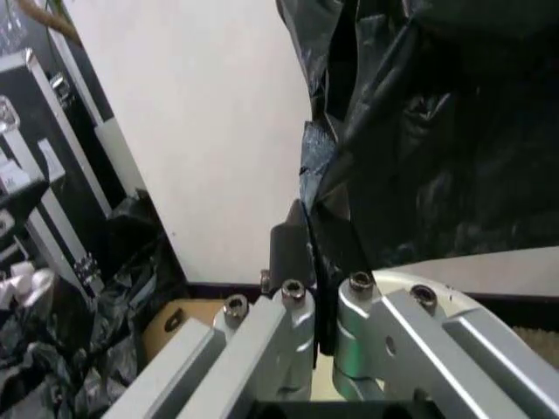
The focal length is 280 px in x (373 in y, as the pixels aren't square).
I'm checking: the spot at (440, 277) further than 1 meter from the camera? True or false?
false
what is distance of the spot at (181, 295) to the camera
90.8 centimeters
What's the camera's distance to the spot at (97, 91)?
128.8 centimeters
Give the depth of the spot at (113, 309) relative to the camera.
88.8 centimeters
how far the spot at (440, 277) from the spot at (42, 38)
163.0 centimeters
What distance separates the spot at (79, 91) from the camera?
130.1 centimeters
